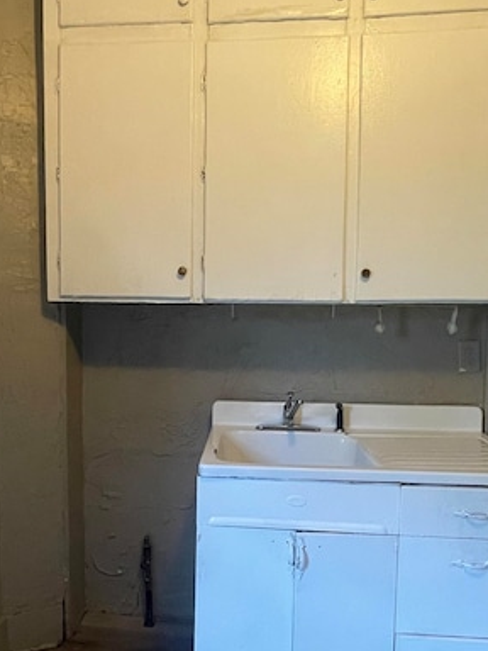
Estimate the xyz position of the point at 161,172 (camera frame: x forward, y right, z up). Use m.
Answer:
(1.90, -0.27, 0.49)

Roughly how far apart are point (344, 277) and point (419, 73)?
64 centimetres

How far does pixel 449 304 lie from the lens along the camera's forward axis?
2.08 meters

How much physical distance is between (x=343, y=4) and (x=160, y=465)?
68.3 inches

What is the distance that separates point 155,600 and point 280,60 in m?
2.05

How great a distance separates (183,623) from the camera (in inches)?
91.2

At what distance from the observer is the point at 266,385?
2315mm

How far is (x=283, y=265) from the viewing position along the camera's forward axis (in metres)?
1.89

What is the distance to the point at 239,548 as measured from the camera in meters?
1.69

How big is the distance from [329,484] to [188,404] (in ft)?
2.67

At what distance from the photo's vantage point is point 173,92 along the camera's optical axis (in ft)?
6.15

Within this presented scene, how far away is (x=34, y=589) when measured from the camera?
210 centimetres

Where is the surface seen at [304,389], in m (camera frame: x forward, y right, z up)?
(2.30, 0.23, -0.25)

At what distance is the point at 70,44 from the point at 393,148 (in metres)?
1.07

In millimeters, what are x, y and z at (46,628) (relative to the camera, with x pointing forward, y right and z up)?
(2108, -731, -1118)

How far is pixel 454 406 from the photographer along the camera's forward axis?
7.38 feet

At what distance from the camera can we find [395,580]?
5.46 feet

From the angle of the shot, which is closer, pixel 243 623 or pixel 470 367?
pixel 243 623

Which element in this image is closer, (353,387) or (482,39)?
(482,39)

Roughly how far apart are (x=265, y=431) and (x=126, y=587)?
0.91 m

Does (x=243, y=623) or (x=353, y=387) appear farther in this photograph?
(x=353, y=387)
